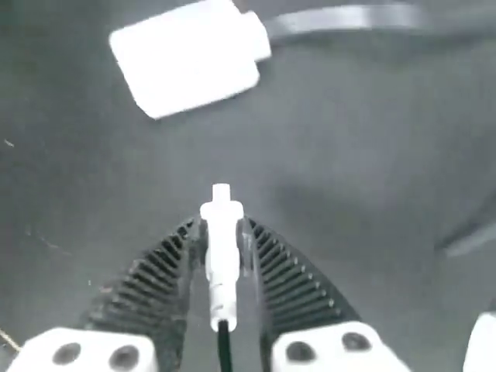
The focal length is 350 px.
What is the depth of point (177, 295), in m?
0.09
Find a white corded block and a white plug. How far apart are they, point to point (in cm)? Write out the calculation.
White corded block: pixel (186, 67), depth: about 14.1 cm
White plug: pixel (220, 260), depth: about 12.1 cm
Offset across the image: about 7.5 cm
Depth offset = 14.1 - 12.1 = 2.0 cm
Distance = sqrt(offset across the image^2 + depth offset^2) = sqrt(7.5^2 + 2.0^2) = 7.8 cm
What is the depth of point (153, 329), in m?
0.08
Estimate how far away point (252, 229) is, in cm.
12.2
